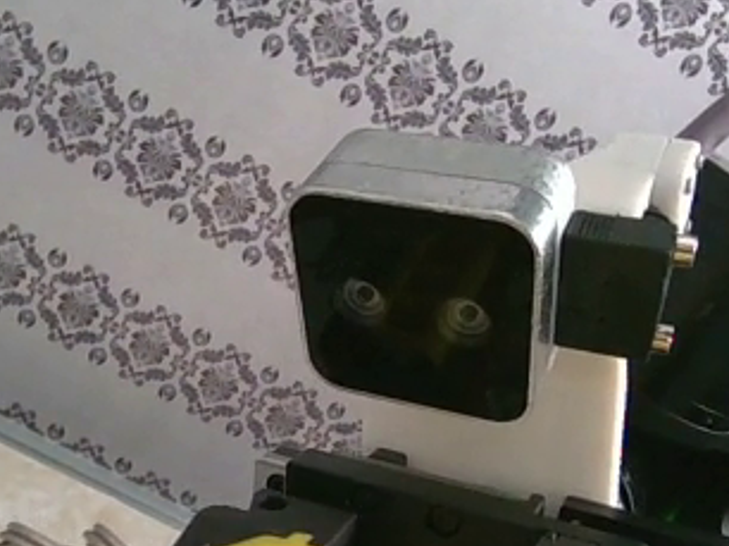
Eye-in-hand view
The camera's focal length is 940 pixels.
From where the picture was taken, the spot at (175, 163) is about 658 mm away.
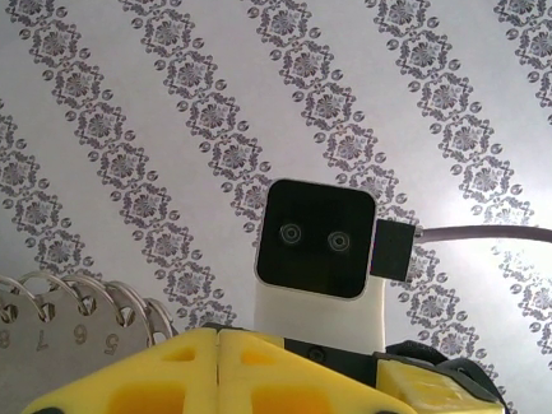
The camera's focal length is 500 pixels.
From where the picture was taken, the spot at (427, 195) is about 673 mm away.
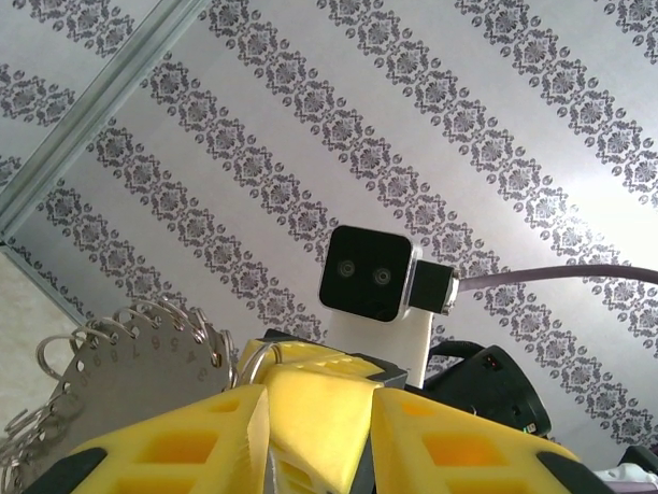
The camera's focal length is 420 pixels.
From where the picture was taken, the spot at (422, 367) is about 202 mm away.
